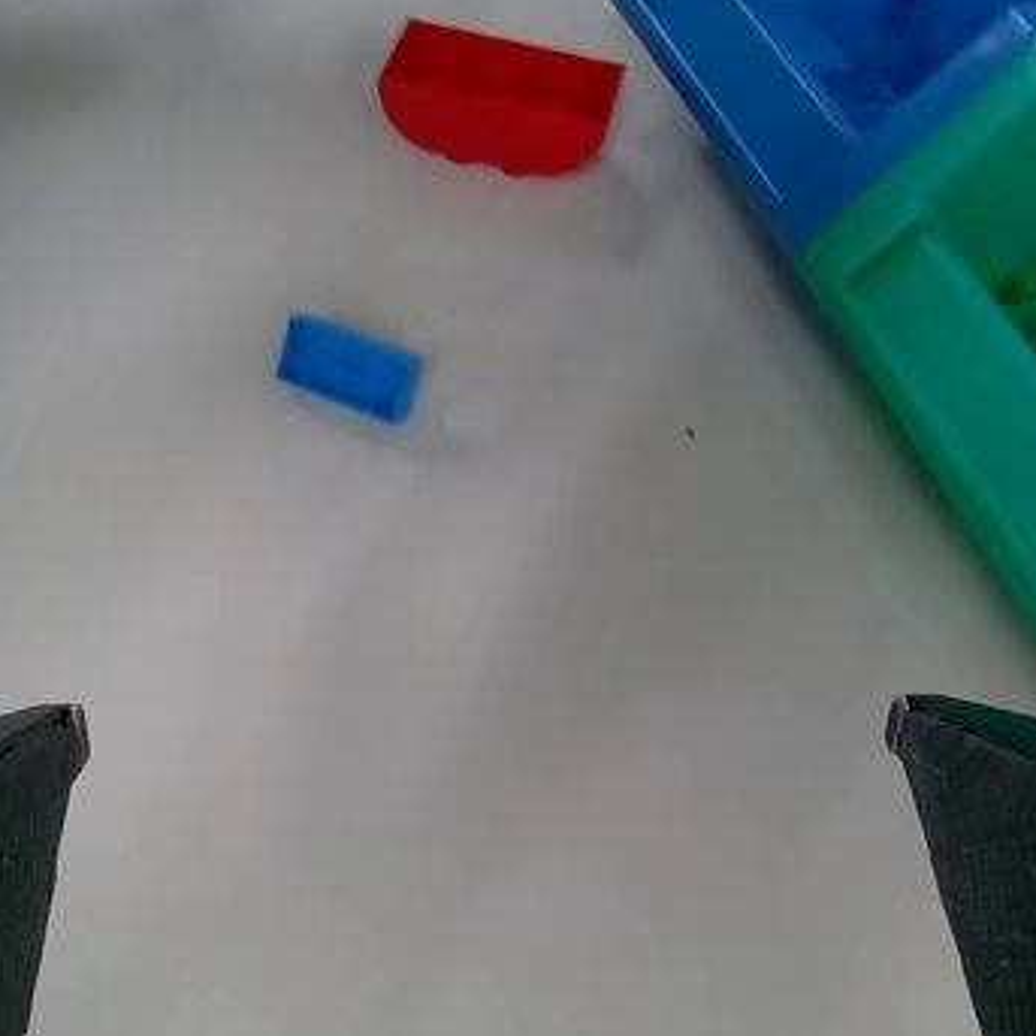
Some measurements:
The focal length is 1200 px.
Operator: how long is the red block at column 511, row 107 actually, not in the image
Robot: Looks like 6.1 cm.
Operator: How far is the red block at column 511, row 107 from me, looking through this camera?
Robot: Around 31.2 cm.
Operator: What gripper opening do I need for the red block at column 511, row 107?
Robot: About 3.3 cm across.
